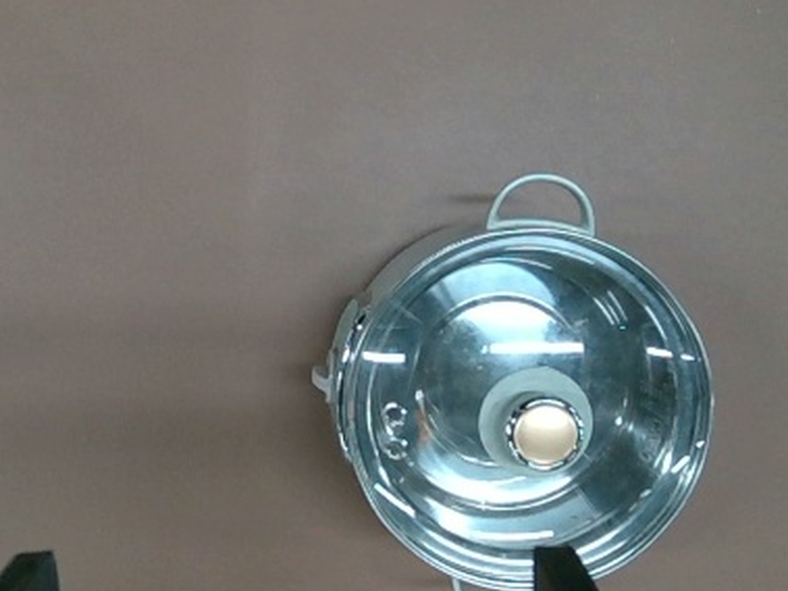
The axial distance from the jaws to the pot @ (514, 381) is 32.9 cm.
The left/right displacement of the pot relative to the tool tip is 11.5 cm to the right.
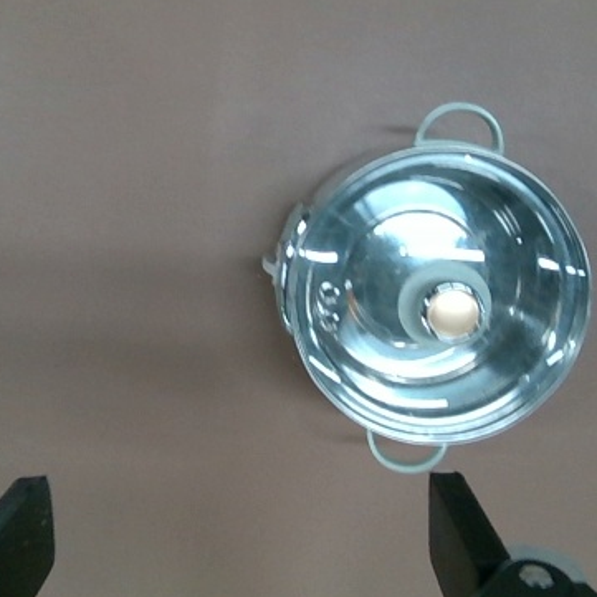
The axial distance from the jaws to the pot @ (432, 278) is 31.0 cm.
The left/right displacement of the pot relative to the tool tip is 12.4 cm to the right.
